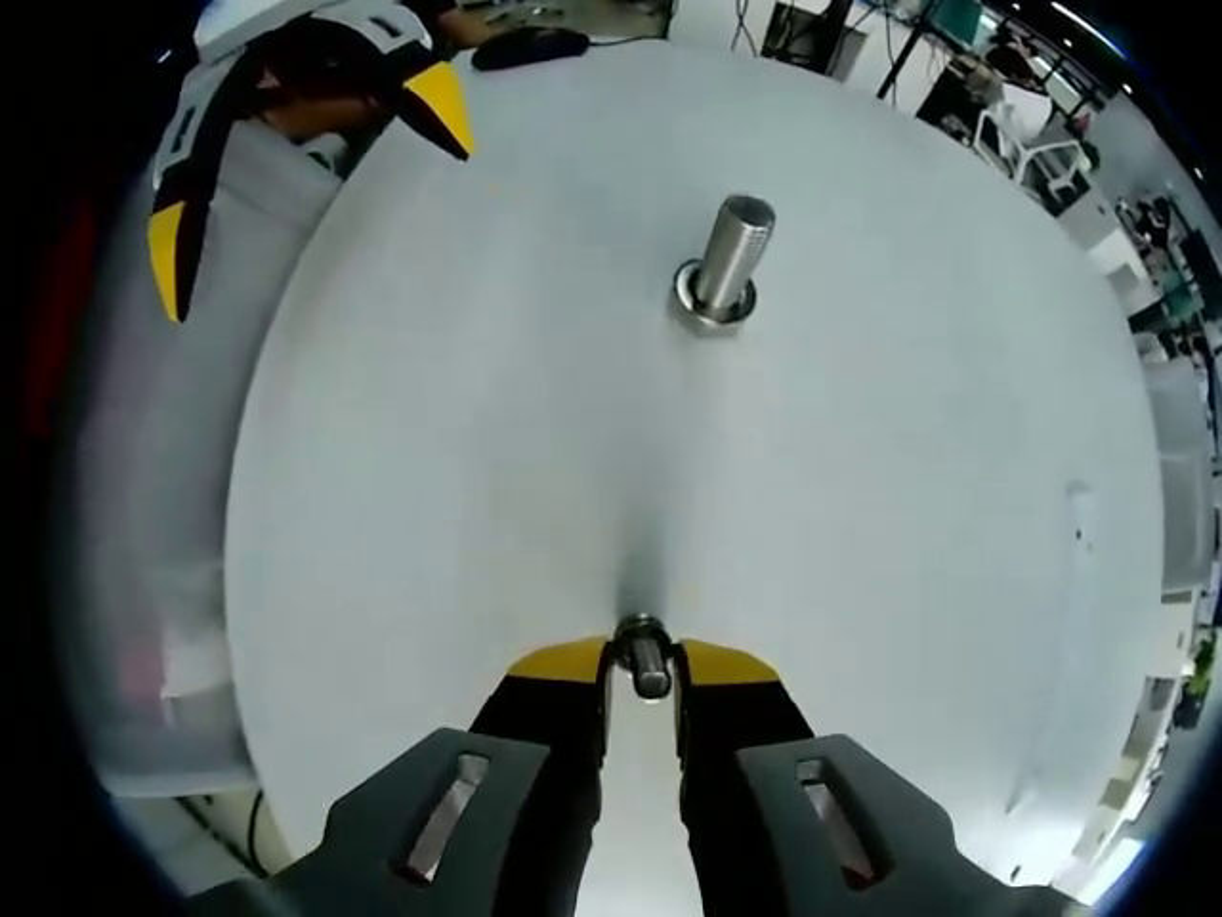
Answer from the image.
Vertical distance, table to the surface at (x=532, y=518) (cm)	0.0
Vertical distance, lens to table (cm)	15.4
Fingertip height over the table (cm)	2.0
